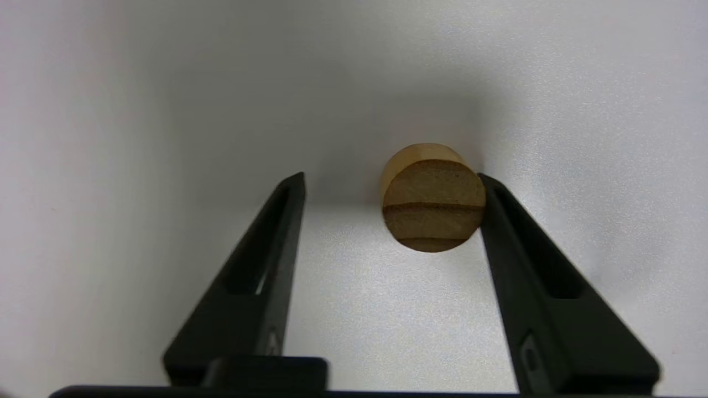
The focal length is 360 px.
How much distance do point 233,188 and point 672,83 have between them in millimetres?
167

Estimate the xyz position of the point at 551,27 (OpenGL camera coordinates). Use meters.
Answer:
(0.067, 0.060, -0.122)

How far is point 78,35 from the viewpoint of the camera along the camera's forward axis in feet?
0.412

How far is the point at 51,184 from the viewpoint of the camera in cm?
14.4

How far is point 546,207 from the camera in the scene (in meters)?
0.144

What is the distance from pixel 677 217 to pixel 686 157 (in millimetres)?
25

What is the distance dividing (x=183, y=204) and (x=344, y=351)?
0.097 m

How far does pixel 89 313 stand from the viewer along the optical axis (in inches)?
6.46

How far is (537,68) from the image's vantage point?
127 mm

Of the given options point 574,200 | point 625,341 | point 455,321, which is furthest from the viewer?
point 455,321

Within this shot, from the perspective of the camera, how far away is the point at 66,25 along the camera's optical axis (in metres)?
0.125

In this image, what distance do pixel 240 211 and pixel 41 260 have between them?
0.093m

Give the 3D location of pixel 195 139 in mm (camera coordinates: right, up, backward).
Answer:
(-62, 24, -137)

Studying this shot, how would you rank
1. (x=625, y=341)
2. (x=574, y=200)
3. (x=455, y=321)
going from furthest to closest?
1. (x=455, y=321)
2. (x=574, y=200)
3. (x=625, y=341)

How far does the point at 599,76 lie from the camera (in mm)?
127

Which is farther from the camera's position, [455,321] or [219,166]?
[455,321]

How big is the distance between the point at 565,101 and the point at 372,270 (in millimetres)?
99

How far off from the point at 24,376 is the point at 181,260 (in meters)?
0.108

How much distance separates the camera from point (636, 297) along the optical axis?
0.519 feet

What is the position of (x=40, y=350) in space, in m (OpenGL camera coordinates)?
(-0.152, -0.070, -0.171)

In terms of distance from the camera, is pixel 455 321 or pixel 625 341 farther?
pixel 455 321

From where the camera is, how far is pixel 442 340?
167 millimetres

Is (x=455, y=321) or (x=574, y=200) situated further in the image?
(x=455, y=321)
